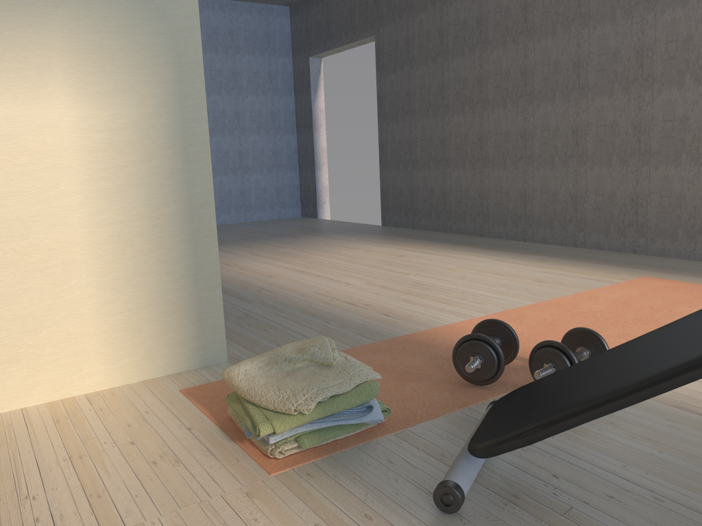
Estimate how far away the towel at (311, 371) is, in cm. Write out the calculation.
Endpoints: (222, 373), (380, 377)
Actual size ≈ 45.8 cm
Size in pixels = √((380 − 222)² + (377 − 373)²) = 158 px
Focal length ≈ 610 px
Distance = focal length × actual size / size in pixels = 610 × 45.8 / 158 = 176.8 cm
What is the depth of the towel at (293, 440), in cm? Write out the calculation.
Endpoints: (227, 411), (375, 426)
Actual size ≈ 44.0 cm
Size in pixels = √((375 − 227)² + (426 − 411)²) = 149 px
Distance = focal length × actual size / size in pixels = 610 × 44.0 / 149 = 180.1 cm
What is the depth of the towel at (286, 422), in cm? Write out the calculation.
Endpoints: (225, 401), (379, 389)
Actual size ≈ 44.3 cm
Size in pixels = √((379 − 225)² + (401 − 389)²) = 154 px
Distance = focal length × actual size / size in pixels = 610 × 44.3 / 154 = 175.5 cm
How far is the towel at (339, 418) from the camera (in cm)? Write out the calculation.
Endpoints: (269, 444), (380, 407)
Actual size ≈ 34.0 cm
Size in pixels = √((380 − 269)² + (444 − 407)²) = 117 px
Distance = focal length × actual size / size in pixels = 610 × 34.0 / 117 = 177.3 cm
